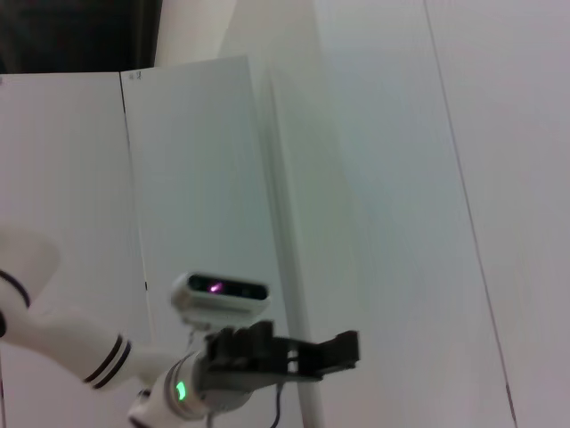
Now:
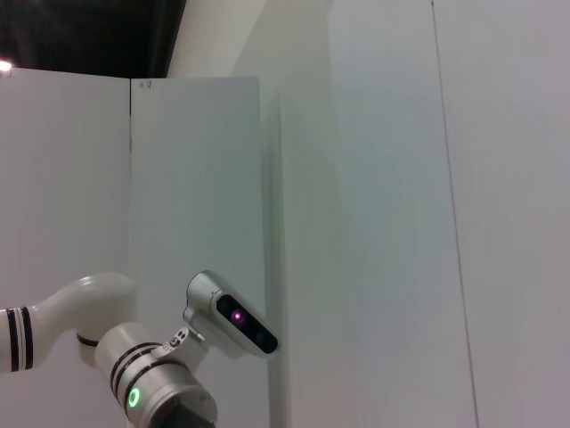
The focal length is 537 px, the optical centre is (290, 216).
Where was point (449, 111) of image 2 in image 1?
[442, 59]
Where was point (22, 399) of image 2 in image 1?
[55, 397]
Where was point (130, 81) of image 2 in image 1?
[119, 74]
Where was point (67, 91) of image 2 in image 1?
[58, 92]
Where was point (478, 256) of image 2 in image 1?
[487, 199]
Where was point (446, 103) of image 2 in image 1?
[439, 52]
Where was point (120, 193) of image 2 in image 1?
[124, 187]
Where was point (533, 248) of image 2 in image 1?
[540, 183]
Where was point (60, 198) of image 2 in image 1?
[65, 199]
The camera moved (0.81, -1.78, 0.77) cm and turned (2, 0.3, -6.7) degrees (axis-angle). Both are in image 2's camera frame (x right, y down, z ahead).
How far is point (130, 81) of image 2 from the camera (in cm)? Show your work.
Match in image 1: (119, 74)
Lens distortion: small
Corrected for the turn = (119, 74) rotated by (-2, -0.3, 6.7) degrees = (134, 75)
Disparity in y = 75 - 81 = -6 px, too small to triangulate
Depth by eye ≈ 143.8 cm
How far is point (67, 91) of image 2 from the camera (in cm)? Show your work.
Match in image 1: (58, 92)
Lens distortion: small
Corrected for the turn = (58, 92) rotated by (-2, -0.3, 6.7) degrees = (71, 85)
Disparity in y = 85 - 91 = -6 px, too small to triangulate
Depth by eye ≈ 138.9 cm
